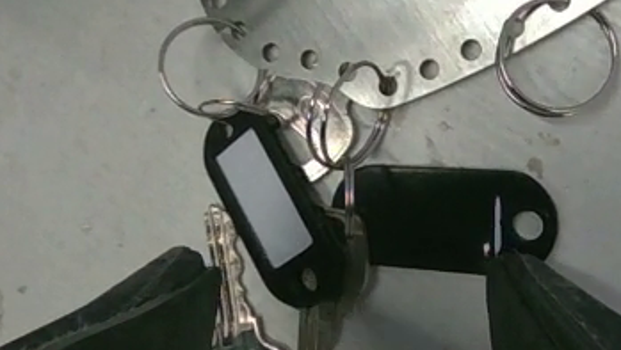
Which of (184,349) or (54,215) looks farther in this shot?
(54,215)

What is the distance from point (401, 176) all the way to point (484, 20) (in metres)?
0.04

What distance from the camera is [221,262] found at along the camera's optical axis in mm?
187

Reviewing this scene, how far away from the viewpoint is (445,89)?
0.524ft

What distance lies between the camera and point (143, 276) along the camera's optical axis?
0.13m

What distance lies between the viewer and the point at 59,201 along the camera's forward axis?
0.680 feet

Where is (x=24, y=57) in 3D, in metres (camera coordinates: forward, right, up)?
(0.208, -0.075, 0.031)

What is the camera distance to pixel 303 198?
0.566ft

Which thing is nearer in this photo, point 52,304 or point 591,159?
point 591,159

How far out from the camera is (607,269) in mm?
149

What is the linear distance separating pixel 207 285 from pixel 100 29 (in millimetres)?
83

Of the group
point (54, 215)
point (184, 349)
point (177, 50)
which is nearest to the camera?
point (184, 349)

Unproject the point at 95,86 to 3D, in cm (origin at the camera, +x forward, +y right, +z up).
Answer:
(19.9, -5.4, 2.2)

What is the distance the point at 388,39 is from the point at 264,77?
31mm

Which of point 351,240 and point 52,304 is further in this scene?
point 52,304

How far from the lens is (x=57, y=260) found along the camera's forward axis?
20.9 centimetres

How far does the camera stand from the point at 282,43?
175 millimetres

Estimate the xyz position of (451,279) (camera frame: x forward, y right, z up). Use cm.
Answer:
(16.3, 3.0, -2.2)

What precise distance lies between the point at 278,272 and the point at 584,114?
0.07 metres

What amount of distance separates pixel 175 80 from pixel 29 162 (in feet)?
0.17

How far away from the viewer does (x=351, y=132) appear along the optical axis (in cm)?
17.0

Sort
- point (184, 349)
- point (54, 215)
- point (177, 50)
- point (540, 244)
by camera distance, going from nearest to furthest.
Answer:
point (184, 349), point (540, 244), point (177, 50), point (54, 215)
